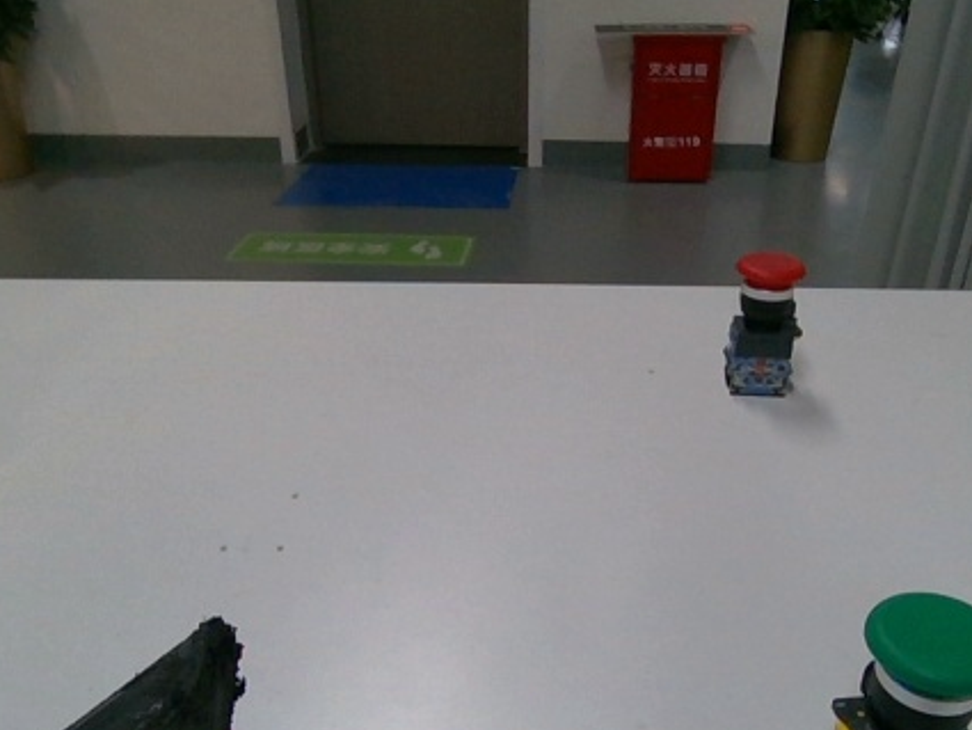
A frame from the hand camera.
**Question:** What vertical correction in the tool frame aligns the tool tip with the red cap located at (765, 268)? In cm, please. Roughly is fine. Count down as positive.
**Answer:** 9

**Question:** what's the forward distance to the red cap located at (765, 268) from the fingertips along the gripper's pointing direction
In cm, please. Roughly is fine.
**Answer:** 40

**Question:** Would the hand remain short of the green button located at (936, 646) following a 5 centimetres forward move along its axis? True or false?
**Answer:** true

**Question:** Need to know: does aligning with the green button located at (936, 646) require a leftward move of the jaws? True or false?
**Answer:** false

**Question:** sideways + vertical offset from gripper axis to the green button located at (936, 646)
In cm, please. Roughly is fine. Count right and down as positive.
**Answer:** 10, 9

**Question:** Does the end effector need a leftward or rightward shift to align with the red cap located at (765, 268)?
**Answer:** right

